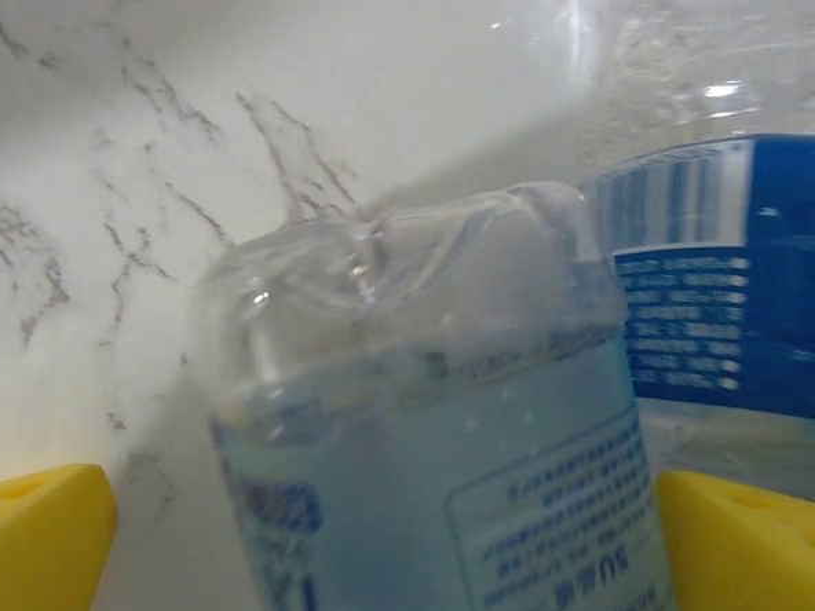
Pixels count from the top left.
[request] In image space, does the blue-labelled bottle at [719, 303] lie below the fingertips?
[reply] No
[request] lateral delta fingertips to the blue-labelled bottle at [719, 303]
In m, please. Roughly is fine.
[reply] Right: 0.05 meters
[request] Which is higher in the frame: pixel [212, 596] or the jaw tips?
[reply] The jaw tips
